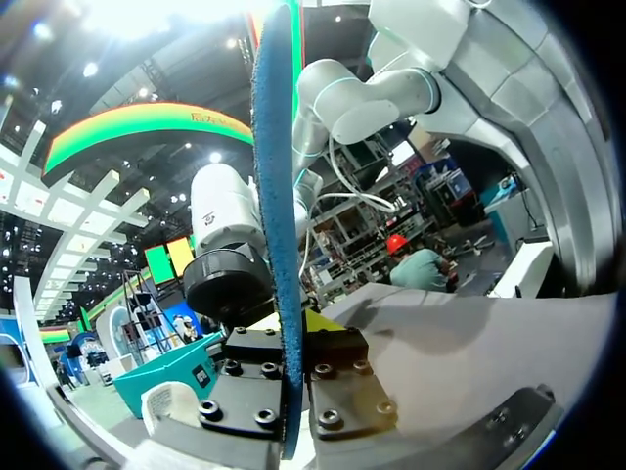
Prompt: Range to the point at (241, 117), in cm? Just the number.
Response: 490.4

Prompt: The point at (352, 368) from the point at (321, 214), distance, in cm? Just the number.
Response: 235.4

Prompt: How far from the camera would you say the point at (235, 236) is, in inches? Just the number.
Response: 9.3

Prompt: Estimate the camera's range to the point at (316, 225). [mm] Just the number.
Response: 2414

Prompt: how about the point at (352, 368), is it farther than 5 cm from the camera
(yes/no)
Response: yes

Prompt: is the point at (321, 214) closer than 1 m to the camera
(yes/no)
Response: no

